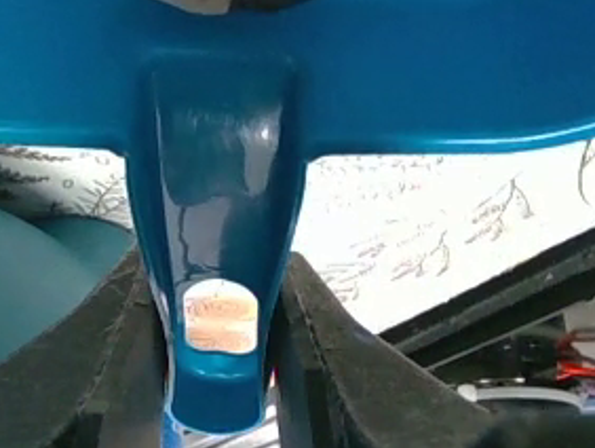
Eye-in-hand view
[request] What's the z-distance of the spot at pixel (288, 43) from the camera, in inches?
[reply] 3.9 in
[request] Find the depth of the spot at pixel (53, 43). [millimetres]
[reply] 98 mm
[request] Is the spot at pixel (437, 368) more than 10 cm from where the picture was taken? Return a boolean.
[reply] True
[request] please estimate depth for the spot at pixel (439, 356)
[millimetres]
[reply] 339 mm
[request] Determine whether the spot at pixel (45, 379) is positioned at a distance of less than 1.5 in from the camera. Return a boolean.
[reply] False
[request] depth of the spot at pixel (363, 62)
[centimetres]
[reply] 10.0 cm
